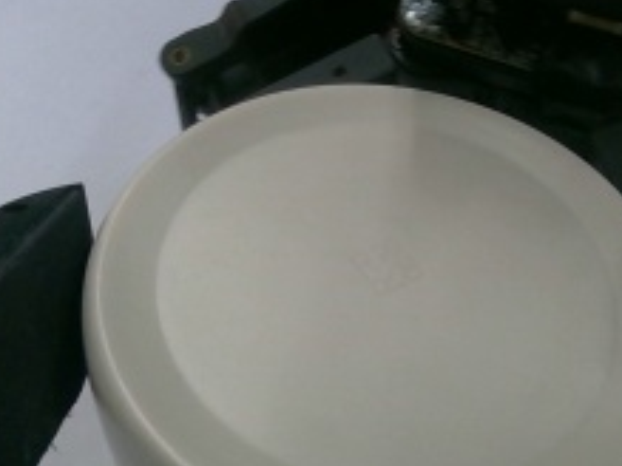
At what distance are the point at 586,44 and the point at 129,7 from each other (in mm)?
362

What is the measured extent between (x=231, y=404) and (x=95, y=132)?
0.997 ft

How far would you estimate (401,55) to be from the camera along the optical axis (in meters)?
0.151

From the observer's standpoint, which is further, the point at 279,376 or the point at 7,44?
the point at 7,44

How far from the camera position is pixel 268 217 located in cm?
9.3

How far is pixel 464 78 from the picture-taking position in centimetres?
14.9

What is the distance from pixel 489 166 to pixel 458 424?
0.045 metres

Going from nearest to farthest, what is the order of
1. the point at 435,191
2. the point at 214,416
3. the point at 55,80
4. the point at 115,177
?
the point at 214,416 < the point at 435,191 < the point at 115,177 < the point at 55,80

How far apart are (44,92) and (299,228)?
1.071 feet

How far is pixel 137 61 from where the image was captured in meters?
0.393

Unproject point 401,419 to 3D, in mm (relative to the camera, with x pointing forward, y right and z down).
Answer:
(74, 11, 23)

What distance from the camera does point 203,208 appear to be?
94 millimetres

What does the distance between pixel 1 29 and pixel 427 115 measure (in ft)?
1.255

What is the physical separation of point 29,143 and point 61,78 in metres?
0.059

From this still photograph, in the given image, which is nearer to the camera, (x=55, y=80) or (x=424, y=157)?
(x=424, y=157)

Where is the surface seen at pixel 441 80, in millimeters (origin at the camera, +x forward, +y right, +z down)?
(150, 32, -36)

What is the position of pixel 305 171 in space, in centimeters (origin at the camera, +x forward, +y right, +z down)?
(9.9, -0.1, -0.9)

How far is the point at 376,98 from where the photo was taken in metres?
0.113

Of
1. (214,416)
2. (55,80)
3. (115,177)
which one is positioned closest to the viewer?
(214,416)

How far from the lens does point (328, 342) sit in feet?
0.265

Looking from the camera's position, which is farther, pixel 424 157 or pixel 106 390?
pixel 424 157

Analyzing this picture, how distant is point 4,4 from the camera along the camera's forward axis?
16.75 inches

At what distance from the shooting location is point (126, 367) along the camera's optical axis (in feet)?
0.251
